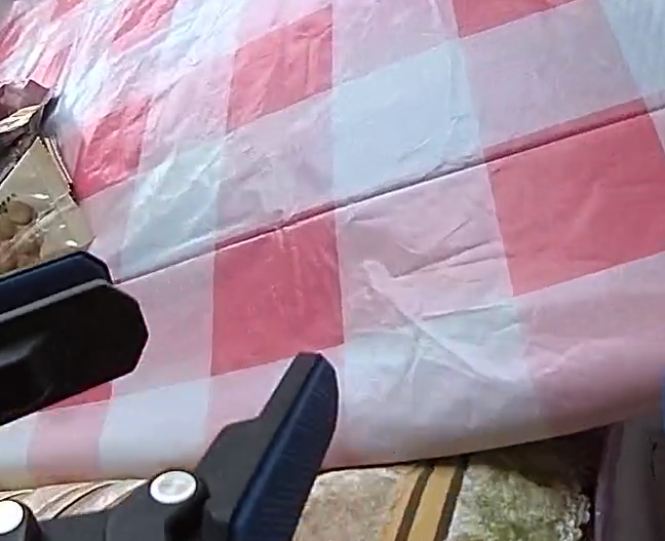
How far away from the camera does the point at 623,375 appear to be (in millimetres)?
153

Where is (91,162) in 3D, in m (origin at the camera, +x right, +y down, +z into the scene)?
(-0.135, -0.054, 0.328)

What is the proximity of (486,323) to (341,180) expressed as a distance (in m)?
0.081

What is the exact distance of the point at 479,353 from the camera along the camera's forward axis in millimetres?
176

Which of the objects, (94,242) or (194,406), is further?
(94,242)

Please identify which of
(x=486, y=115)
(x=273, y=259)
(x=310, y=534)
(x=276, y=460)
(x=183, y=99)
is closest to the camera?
(x=276, y=460)

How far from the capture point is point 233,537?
7.8cm

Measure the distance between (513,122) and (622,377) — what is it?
9.4cm

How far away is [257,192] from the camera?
25.0 centimetres

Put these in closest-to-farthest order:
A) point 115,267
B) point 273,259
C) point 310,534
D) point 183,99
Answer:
point 310,534 → point 273,259 → point 115,267 → point 183,99

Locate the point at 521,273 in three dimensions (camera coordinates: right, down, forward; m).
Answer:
(0.055, 0.001, 0.179)

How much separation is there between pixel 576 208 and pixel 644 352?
0.050 metres

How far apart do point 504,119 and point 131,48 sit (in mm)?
260

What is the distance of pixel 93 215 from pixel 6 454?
0.127 metres

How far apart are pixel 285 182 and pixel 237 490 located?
0.171 metres

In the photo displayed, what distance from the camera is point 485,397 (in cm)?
17.0

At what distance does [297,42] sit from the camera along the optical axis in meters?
0.279

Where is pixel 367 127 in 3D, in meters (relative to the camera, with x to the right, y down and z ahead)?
(0.013, -0.053, 0.233)

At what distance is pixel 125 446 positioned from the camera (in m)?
0.232

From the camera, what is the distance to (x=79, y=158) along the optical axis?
337 millimetres

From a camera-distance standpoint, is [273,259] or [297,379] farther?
[273,259]

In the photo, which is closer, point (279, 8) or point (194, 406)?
point (194, 406)

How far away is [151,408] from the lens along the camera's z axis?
0.233 metres
